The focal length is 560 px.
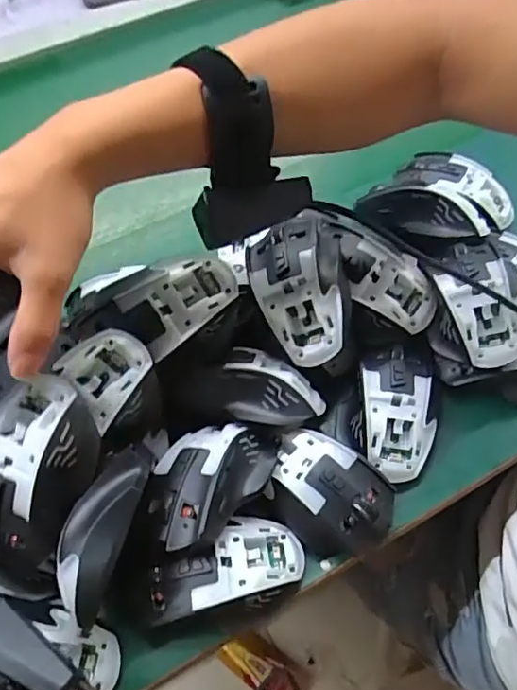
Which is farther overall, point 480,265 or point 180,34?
point 180,34

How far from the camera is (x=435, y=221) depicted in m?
0.483

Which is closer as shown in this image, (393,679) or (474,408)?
(474,408)

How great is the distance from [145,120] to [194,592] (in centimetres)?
27.2

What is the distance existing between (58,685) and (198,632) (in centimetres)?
11.3

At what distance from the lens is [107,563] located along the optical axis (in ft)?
1.051

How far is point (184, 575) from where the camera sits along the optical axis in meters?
0.344

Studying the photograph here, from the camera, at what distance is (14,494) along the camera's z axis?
0.316 meters

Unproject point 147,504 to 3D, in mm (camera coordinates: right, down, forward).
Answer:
(-72, 106, 361)

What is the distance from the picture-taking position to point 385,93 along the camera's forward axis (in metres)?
0.348

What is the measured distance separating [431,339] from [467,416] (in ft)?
0.222

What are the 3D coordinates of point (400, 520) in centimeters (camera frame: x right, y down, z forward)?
(10.5, 13.0, 40.1)

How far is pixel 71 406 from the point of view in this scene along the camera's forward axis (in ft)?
1.085

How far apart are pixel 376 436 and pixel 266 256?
15.8cm

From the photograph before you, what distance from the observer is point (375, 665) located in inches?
36.27

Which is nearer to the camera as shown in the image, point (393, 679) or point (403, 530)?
point (403, 530)

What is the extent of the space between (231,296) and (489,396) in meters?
0.220

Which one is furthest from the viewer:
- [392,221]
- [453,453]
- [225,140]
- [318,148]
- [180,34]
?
[180,34]

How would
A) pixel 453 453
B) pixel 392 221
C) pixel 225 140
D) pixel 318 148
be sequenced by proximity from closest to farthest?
1. pixel 225 140
2. pixel 318 148
3. pixel 453 453
4. pixel 392 221

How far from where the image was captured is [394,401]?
0.410 meters

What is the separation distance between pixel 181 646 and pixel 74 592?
0.086 meters

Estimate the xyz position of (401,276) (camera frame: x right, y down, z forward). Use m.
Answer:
(0.113, -0.051, 0.449)

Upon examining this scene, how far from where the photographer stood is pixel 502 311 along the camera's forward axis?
42.0cm
